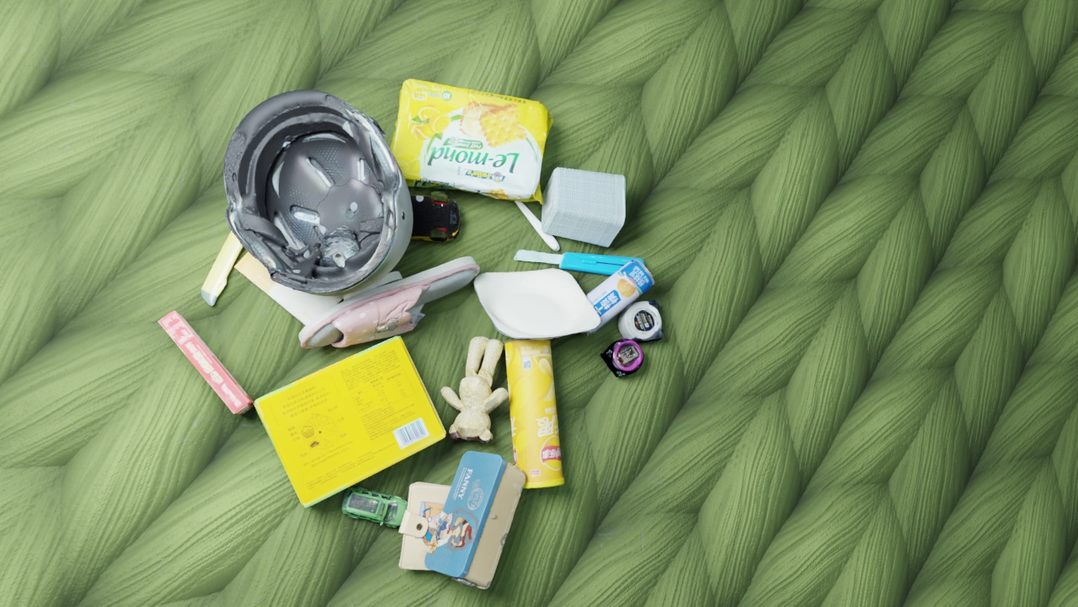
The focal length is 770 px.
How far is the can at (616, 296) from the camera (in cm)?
118.8
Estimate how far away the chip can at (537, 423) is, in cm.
112.3
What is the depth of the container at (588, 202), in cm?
118.7
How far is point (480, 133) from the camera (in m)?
1.121
